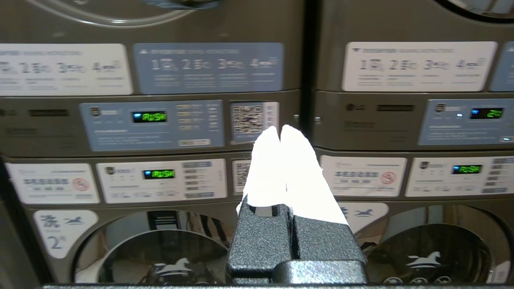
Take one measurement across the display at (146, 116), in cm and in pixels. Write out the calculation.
Actual size: about 6.7 cm
Endpoints: (132, 117), (166, 116)
Apparent size = sqrt((166 - 132)^2 + (117 - 116)^2) = 34 px
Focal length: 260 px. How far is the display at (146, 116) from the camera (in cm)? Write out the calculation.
Distance from the camera = focal length * actual size / apparent size = 260 * 6.7 / 34 = 51.2 cm
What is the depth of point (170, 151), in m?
0.559
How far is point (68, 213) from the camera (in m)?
0.603
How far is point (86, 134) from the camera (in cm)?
53.0
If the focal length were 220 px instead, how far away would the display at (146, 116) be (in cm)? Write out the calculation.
Distance from the camera = focal length * actual size / apparent size = 220 * 6.7 / 34 = 43.4 cm
